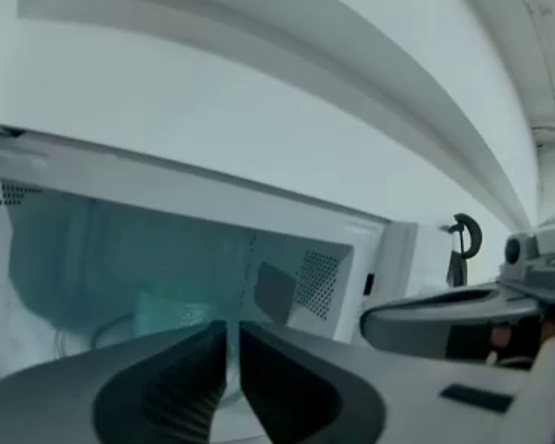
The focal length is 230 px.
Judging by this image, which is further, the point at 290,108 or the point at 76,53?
the point at 290,108

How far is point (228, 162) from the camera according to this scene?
0.434 metres

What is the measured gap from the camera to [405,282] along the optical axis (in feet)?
0.672

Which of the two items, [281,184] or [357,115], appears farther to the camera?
[357,115]

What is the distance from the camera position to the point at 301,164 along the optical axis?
51.8cm

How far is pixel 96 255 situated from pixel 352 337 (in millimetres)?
386

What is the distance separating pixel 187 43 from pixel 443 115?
0.862 m

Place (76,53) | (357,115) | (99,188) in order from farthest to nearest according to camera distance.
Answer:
(357,115) → (76,53) → (99,188)

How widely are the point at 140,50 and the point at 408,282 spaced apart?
56.5 centimetres

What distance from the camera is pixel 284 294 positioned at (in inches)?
11.48

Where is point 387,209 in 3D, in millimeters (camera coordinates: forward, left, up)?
(680, -336, 35)

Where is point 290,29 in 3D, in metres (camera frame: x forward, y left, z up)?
(0.471, -0.048, 0.481)

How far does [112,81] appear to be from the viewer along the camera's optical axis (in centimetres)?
31.3

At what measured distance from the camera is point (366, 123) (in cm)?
62.1

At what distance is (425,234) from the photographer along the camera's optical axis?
21.1 cm

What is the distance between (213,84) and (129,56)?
178 mm

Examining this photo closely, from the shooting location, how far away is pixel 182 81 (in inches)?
14.85

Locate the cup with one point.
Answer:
[169, 311]
